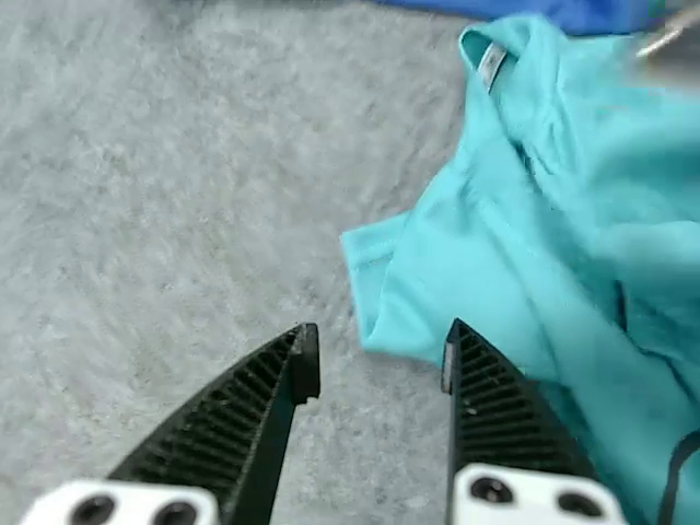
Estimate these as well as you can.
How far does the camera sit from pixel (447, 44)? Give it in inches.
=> 9.2 in.
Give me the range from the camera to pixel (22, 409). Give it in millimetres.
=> 233 mm.
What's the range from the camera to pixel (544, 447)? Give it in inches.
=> 3.4 in.
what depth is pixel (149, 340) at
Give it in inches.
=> 9.0 in.
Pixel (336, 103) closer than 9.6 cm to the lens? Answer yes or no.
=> No.
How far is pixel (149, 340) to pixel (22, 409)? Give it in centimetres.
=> 6.9 cm.
